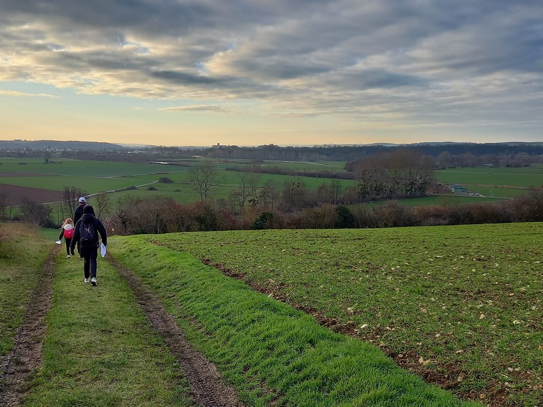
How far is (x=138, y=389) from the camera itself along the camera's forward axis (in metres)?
6.60

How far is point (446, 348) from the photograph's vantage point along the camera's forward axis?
7.61m

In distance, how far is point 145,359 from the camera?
7.77 metres

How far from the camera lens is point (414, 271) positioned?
14.6 meters

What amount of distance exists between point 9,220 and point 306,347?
6769cm

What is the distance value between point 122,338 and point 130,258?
1167cm

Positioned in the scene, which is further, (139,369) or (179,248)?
(179,248)

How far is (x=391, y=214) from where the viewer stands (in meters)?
53.3

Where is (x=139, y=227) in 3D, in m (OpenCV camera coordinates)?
(-16.08, 2.94, 46.38)

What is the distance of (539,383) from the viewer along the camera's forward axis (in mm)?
6141

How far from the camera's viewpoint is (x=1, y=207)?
58344mm

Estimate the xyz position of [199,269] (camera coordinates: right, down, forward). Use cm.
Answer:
(-276, 255, 1465)

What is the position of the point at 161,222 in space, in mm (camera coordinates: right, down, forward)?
(-13479, 2295, 46812)

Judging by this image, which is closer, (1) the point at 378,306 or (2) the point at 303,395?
(2) the point at 303,395

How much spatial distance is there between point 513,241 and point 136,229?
38776 mm

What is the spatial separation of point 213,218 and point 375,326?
1609 inches

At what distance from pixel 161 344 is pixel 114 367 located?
1.44 meters

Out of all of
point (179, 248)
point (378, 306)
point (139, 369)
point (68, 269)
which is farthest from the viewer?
point (179, 248)

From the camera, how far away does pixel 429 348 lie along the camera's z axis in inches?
300

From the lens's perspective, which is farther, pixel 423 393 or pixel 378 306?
pixel 378 306

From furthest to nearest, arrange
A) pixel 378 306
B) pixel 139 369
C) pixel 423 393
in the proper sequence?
1. pixel 378 306
2. pixel 139 369
3. pixel 423 393

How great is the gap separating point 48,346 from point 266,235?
62.3 ft

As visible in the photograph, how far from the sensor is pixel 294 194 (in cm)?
7644
